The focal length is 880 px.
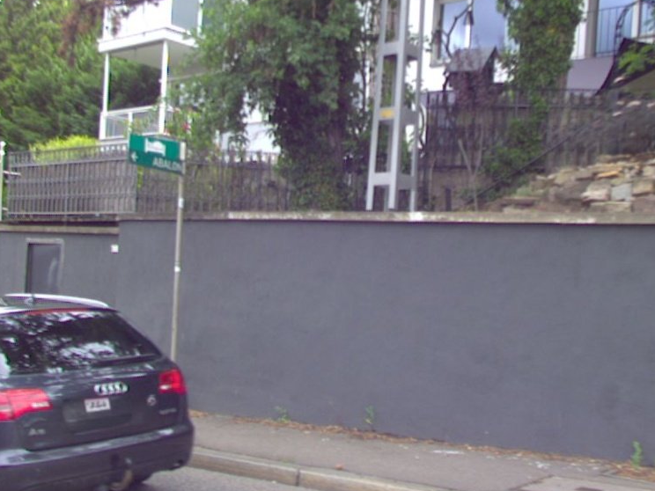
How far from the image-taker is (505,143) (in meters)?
11.2

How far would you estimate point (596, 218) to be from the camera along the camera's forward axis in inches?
260

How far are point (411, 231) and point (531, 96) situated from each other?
414 cm

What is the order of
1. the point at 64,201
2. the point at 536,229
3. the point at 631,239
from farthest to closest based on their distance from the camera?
1. the point at 64,201
2. the point at 536,229
3. the point at 631,239

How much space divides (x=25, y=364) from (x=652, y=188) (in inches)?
198

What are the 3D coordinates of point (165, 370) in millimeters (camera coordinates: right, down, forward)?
(-958, 728, 5194)

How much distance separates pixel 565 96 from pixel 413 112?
309 cm

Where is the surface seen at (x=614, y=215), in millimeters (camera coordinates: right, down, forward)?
(2122, -218, 6503)

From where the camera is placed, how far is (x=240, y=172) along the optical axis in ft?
41.7

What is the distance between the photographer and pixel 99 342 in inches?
234

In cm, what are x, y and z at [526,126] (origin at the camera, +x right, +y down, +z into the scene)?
(249, -145, 1108)

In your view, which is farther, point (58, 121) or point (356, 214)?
point (58, 121)

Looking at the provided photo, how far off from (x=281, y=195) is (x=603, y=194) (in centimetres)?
602

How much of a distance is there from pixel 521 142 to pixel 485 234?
422 centimetres

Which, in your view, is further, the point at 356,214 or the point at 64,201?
the point at 64,201

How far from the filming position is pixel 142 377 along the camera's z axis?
19.4 feet

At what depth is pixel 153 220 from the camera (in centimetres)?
1015

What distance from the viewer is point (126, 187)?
1252cm

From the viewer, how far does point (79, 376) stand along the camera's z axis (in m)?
5.37

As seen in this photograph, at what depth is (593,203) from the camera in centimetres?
758

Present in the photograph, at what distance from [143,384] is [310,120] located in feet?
17.8

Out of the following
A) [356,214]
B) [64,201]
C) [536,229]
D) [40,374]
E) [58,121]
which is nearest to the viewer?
[40,374]
